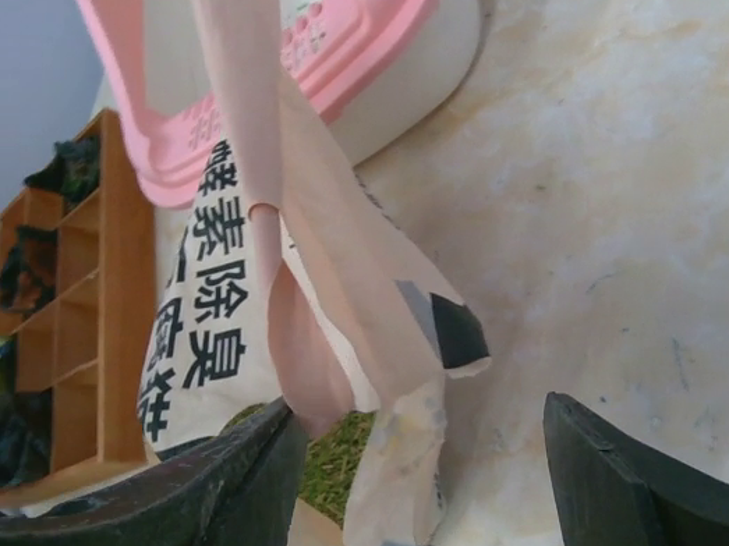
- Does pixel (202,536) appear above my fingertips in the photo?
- no
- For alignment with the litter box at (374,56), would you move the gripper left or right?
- left
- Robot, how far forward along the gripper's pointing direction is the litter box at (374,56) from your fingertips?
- about 7.8 inches
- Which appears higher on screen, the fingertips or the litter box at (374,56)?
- the litter box at (374,56)
